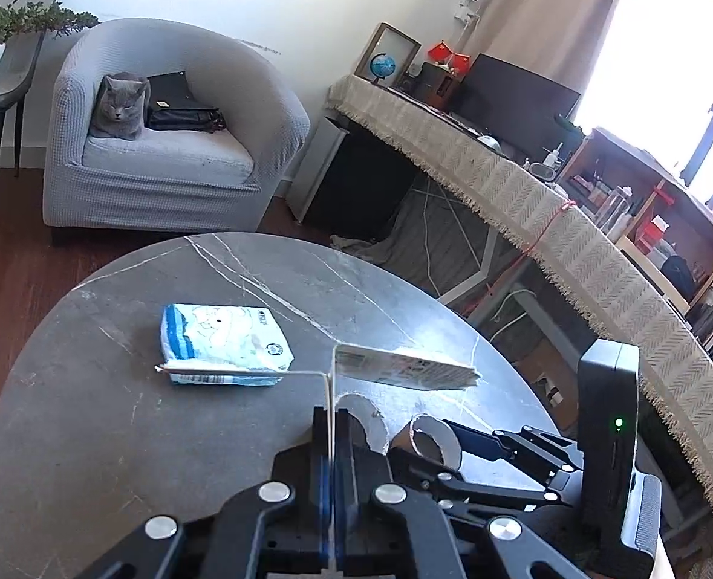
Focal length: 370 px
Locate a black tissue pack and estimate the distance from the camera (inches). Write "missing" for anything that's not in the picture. missing
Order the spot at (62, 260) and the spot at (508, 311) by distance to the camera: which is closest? the spot at (62, 260)
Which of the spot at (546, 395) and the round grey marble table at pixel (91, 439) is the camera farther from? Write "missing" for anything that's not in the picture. the spot at (546, 395)
